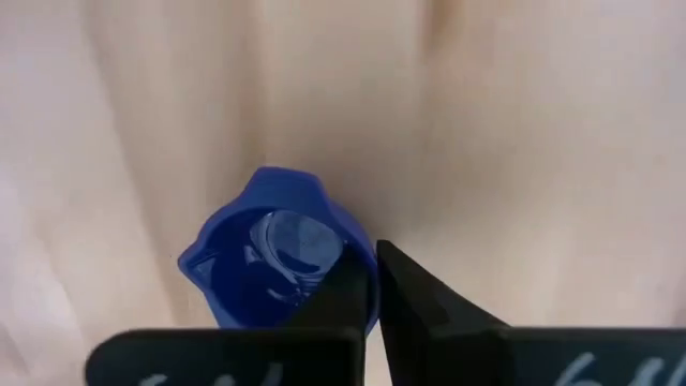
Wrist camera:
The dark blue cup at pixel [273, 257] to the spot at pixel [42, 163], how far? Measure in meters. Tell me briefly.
Approximately 0.078 metres.
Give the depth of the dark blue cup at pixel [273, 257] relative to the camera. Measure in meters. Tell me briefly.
The depth is 0.110 metres.
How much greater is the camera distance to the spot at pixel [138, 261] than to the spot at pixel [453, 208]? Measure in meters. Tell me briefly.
Estimated 0.020 metres.
